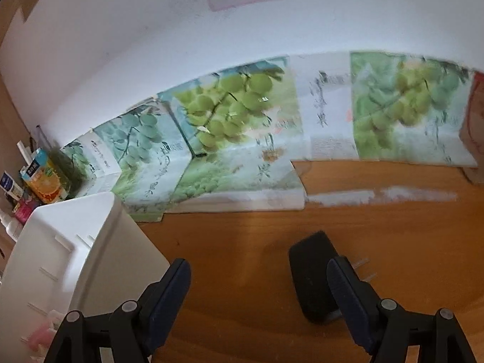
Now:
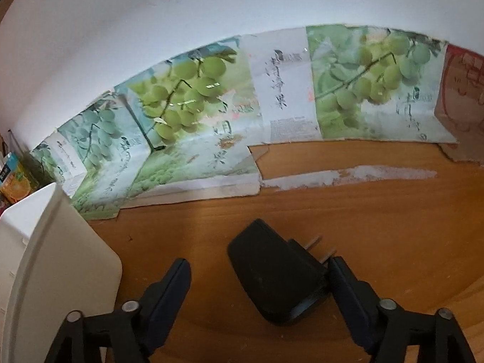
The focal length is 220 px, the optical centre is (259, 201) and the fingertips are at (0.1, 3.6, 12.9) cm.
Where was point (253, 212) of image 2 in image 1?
[300, 225]
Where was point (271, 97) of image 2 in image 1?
[313, 115]
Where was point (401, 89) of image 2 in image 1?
[431, 113]
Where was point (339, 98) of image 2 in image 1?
[374, 119]
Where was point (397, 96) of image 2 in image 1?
[426, 119]
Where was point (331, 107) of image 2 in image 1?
[367, 127]
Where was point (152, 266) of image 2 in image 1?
[203, 271]
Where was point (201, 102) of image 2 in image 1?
[246, 115]
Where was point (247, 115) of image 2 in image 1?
[289, 130]
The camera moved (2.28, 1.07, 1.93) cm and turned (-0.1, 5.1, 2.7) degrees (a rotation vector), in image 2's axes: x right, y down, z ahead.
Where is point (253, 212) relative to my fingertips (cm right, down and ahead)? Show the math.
Same point in image 1: (300, 225)
Lens distortion: small
With the camera's turn undone = (300, 225) rotated by (0.1, -5.1, -2.7) degrees = (281, 223)
Disparity in x = 281 − 253 = 28 px
Pixels from centre = 281 − 259 = 22 px
Depth = (focal length × move right − pixels from centre × move ahead) ÷ disparity = (220 × 2.28 − 22 × 1.93) ÷ 28 = (501.6 − 42.46) ÷ 28 = 459.14 ÷ 28 = 16.4 cm
Right of the camera = (x − centre x) × depth ÷ focal length = (253 − 259) × 16.4 ÷ 220 = -0.4 cm
Down from the camera = (y − centre y) × depth ÷ focal length = (212 − 201) × 16.4 ÷ 220 = 0.8 cm
From the fingertips = (right, down, depth) − fingertips = (-0.4, 0.8, 16.4) − (0.1, 3.6, 12.9) = (-0.5, -2.8, 3.5) cm
Between the fingers? no
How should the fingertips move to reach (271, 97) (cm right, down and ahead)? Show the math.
Same point in image 1: (313, 115)
Lens distortion: too large to triangulate
Estimated depth ≈ 21.2 cm
Right of the camera ≈ 1.2 cm
Down from the camera ≈ -10.9 cm
From the fingertips = (right, down, depth) − fingertips = (1.2, -10.9, 21.2) − (0.1, 3.6, 12.9) = (1.1, -14.5, 8.3) cm
Between the fingers? no
